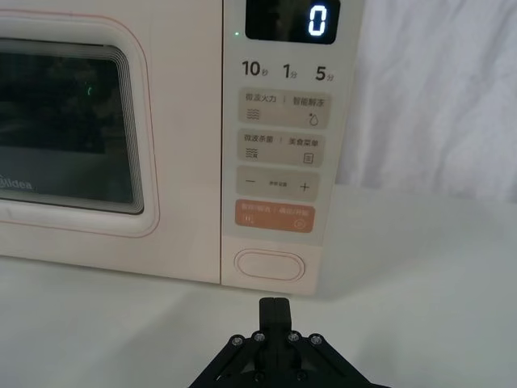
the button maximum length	2 inches
